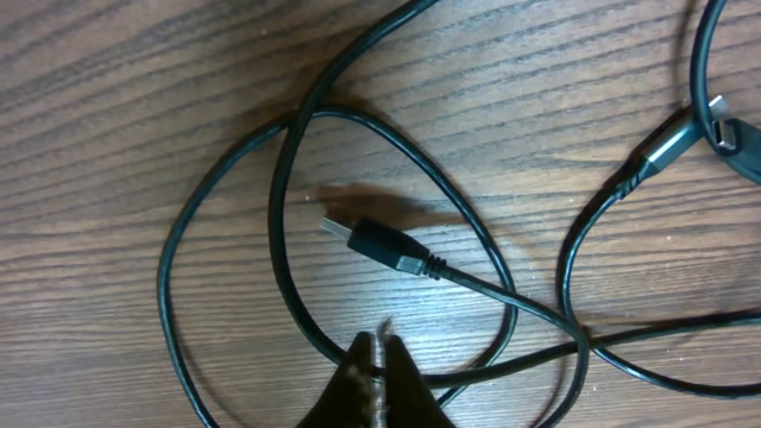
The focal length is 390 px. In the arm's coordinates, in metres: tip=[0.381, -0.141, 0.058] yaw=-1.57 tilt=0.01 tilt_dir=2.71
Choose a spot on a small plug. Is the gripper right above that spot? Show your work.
Small plug: at (382, 243)
Spot straight below the gripper: (379, 252)
Gap right in the picture ≈ 0.000 m
Gap up in the picture ≈ 0.003 m
Picture right, in the arm's axes = (cos(yaw), sin(yaw)) = (cos(-1.57), sin(-1.57)) = (0.001, -1.000)
Picture up, in the arm's axes = (-sin(yaw), cos(yaw)) = (1.000, 0.001)
Move = gap right × picture right + gap up × picture up = 0.000 × (0.001, -1.000) + 0.003 × (1.000, 0.001) = (0.003, 0.000) m
Goal = tip + move = (0.381, -0.141) + (0.003, 0.000) = (0.384, -0.141) m
Length of the move = √(0.003² + 0.000²) = 0.003 m
Lined up (within 0.02 m)? 0.003 < 0.02, so yes
